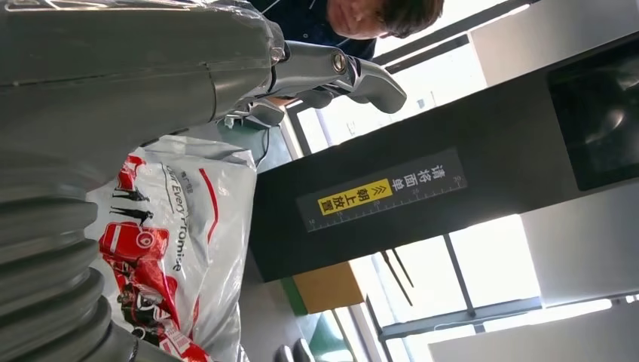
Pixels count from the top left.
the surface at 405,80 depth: 102.3 in.
